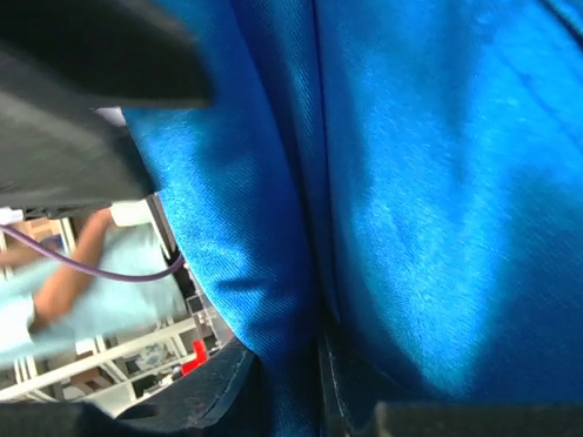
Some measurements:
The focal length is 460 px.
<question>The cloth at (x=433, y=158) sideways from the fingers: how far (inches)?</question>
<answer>Right: 1.1 inches</answer>
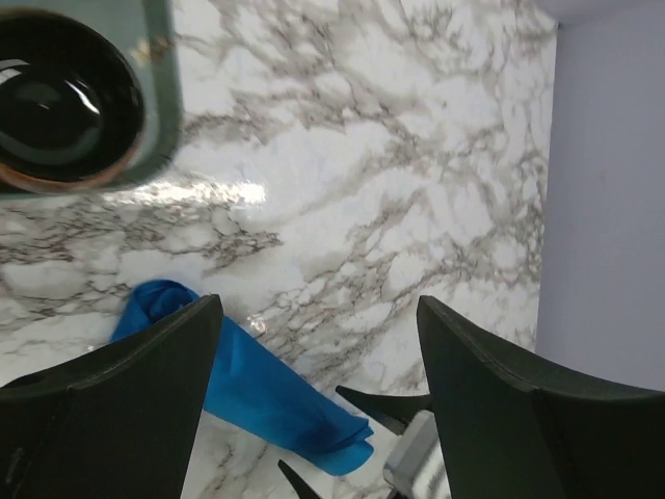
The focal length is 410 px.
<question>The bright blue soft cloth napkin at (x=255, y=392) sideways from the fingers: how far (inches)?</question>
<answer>Left: 2.0 inches</answer>
